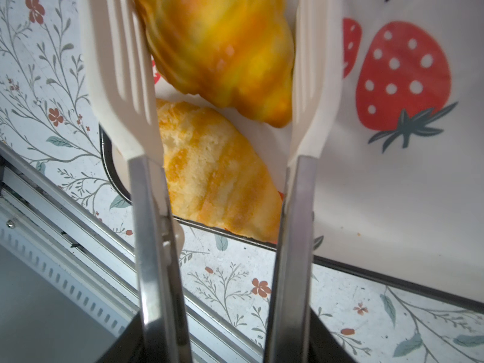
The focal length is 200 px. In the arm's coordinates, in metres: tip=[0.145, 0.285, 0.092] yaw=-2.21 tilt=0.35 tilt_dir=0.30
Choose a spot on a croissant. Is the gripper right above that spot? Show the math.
Croissant: at (221, 57)
Where the gripper would land: (243, 240)
Error right in the image ≈ -0.009 m
Error up in the image ≈ 0.099 m
Image right, in the arm's axes = (cos(yaw), sin(yaw)) = (cos(-2.21), sin(-2.21)) = (-0.597, -0.803)
Image up, in the arm's axes = (-sin(yaw), cos(yaw)) = (0.803, -0.597)
Move = error right × image right + error up × image up = -0.009 × (-0.597, -0.803) + 0.099 × (0.803, -0.597) = (0.085, -0.052) m
New position = tip + move = (0.145, 0.285) + (0.085, -0.052) = (0.230, 0.233) m
Length of the move = √(0.085² + (-0.052)²) = 0.100 m
Lined up (within 0.02 m)? 0.100 ≥ 0.02, so no
